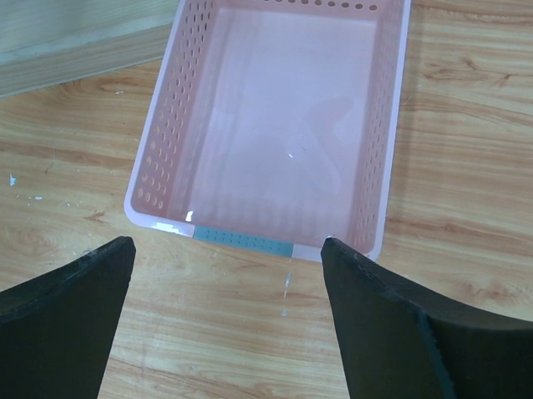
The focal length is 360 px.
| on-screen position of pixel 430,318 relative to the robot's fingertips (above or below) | Below |
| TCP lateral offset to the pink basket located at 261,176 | Right by 2.6 centimeters |
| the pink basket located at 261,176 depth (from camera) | 37.8 centimeters |
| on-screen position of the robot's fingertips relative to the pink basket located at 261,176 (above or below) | Below |
